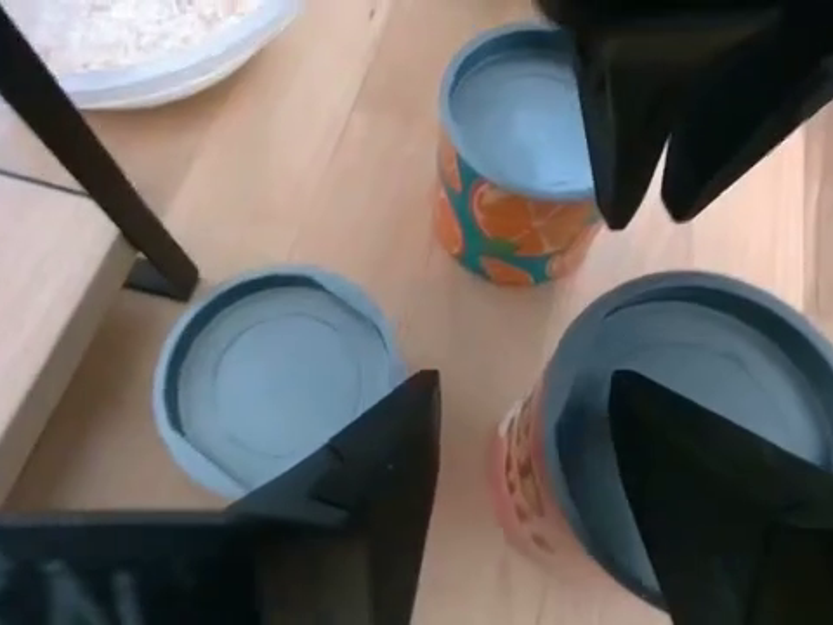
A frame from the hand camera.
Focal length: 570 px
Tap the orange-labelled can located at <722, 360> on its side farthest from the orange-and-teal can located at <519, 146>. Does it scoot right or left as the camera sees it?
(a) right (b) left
b
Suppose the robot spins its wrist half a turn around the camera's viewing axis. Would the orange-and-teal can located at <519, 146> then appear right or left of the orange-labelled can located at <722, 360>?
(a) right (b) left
a
